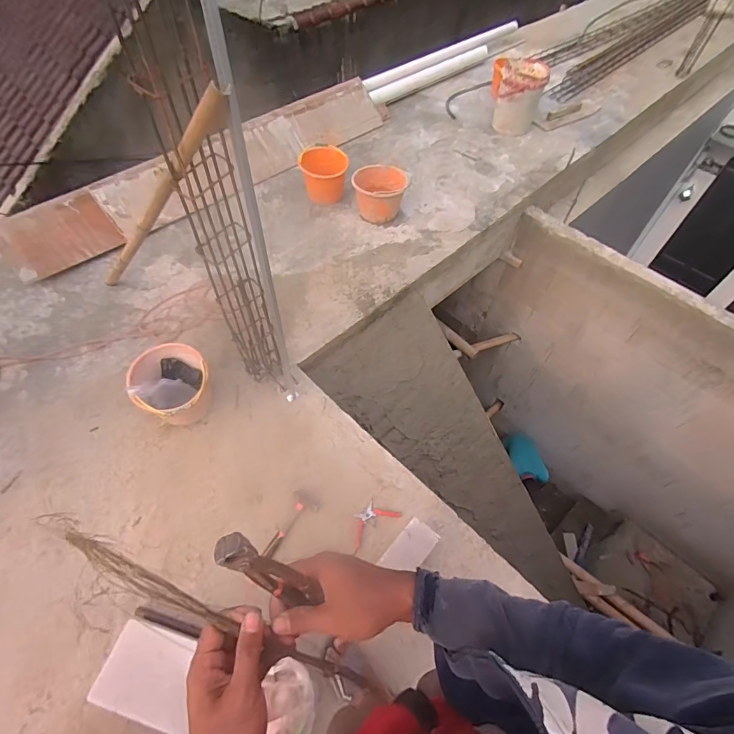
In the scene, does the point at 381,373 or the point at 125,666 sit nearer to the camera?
the point at 125,666

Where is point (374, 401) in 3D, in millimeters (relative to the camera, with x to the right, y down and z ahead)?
(43, 182, 2247)

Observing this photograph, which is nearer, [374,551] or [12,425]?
[374,551]

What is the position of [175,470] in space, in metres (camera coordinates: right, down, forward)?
(-0.749, 0.406, 1.636)

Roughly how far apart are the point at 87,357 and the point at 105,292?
411 mm

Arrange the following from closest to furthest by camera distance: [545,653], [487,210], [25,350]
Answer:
[545,653] < [25,350] < [487,210]

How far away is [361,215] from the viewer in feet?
8.282

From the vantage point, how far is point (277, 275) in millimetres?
2219

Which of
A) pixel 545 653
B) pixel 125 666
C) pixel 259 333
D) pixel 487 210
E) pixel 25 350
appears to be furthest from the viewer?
pixel 487 210

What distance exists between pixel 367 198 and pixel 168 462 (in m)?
1.765

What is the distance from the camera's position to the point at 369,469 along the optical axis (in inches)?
64.35

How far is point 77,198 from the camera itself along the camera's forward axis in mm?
2319

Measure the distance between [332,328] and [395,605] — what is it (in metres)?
1.706

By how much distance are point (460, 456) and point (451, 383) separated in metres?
0.474

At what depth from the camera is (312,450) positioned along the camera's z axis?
65.24 inches

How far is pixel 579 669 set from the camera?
0.359 metres

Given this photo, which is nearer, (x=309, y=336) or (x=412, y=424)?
(x=309, y=336)

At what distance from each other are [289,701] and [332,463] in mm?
732

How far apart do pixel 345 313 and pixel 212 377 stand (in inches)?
27.63

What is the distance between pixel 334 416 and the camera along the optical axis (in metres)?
1.754

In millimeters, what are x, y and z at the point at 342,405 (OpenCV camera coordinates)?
(-125, 197, 2141)

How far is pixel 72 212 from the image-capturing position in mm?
2283

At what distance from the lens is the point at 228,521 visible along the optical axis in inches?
60.82
